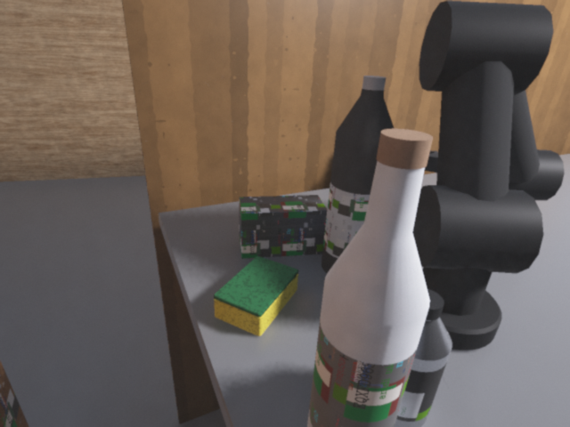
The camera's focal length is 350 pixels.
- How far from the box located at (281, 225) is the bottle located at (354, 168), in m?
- 0.172m
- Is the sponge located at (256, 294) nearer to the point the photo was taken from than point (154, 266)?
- yes
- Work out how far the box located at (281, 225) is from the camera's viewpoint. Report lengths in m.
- 0.603m
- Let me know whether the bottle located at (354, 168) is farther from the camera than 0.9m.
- no
